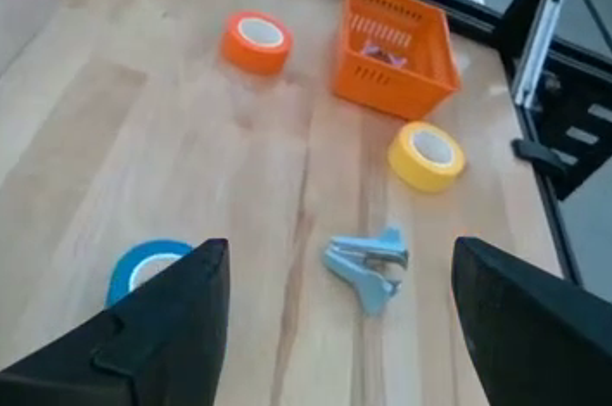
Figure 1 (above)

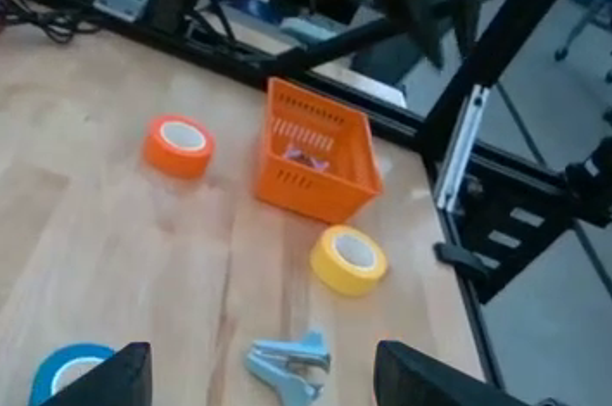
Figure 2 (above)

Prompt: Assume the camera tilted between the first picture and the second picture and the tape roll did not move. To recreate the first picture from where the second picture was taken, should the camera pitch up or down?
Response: down

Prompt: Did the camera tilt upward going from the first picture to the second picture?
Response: yes

